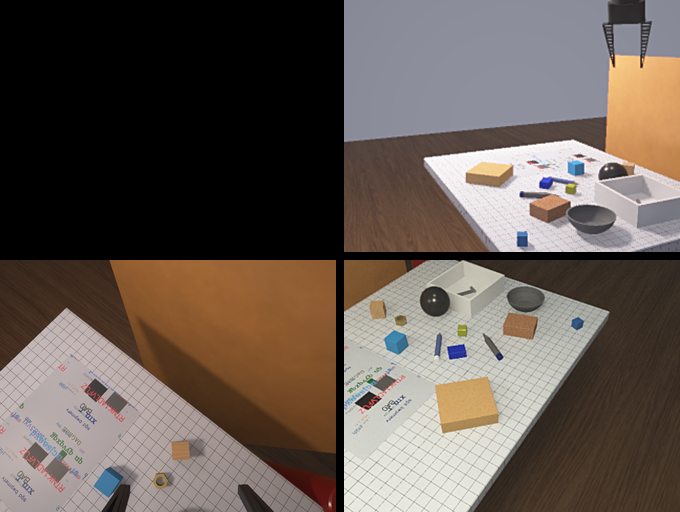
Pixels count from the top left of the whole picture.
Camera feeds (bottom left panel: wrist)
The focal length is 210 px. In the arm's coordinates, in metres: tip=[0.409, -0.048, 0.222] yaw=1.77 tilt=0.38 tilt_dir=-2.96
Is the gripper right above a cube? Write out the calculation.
Cube: at (180, 450)
Going straight down, the gripper lands at: (171, 451)
Offset right in the picture ≈ 0.015 m
Offset up in the picture ≈ 0.003 m
Picture right, in the arm's axes = (cos(yaw), sin(yaw)) = (cos(1.77), sin(1.77)) = (-0.198, 0.980)
Picture up, in the arm's axes = (-sin(yaw), cos(yaw)) = (-0.980, -0.198)
Move = offset right × picture right + offset up × picture up = 0.015 × (-0.198, 0.980) + 0.003 × (-0.980, -0.198) = (-0.006, 0.014) m
Target = tip + move = (0.409, -0.048) + (-0.006, 0.014) = (0.403, -0.034) m
Distance to move = √((-0.006)² + 0.014²) = 0.015 m
Lined up (within 0.02 m)? 0.015 < 0.02, so yes
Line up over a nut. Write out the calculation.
Nut: at (162, 484)
Going straight down, the gripper lands at: (171, 451)
Offset right in the picture ≈ -0.019 m
Offset up in the picture ≈ -0.062 m
Picture right, in the arm's axes = (cos(yaw), sin(yaw)) = (cos(1.77), sin(1.77)) = (-0.198, 0.980)
Picture up, in the arm's axes = (-sin(yaw), cos(yaw)) = (-0.980, -0.198)
Move = offset right × picture right + offset up × picture up = -0.019 × (-0.198, 0.980) + (-0.062) × (-0.980, -0.198) = (0.065, -0.006) m
Target = tip + move = (0.409, -0.048) + (0.065, -0.006) = (0.474, -0.054) m
Distance to move = √(0.065² + (-0.006)²) = 0.065 m
Lined up before the move (within 0.02 m)? 0.065 ≥ 0.02, so no
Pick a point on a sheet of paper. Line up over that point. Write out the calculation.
Sheet of paper: at (58, 437)
Going straight down, the gripper lands at: (171, 451)
Offset right in the picture ≈ -0.232 m
Offset up in the picture ≈ 0.027 m
Picture right, in the arm's axes = (cos(yaw), sin(yaw)) = (cos(1.77), sin(1.77)) = (-0.198, 0.980)
Picture up, in the arm's axes = (-sin(yaw), cos(yaw)) = (-0.980, -0.198)
Move = offset right × picture right + offset up × picture up = -0.232 × (-0.198, 0.980) + 0.027 × (-0.980, -0.198) = (0.019, -0.233) m
Target = tip + move = (0.409, -0.048) + (0.019, -0.233) = (0.428, -0.281) m
Distance to move = √(0.019² + (-0.233)²) = 0.234 m
Lined up before the move (within 0.02 m)? 0.234 ≥ 0.02, so no
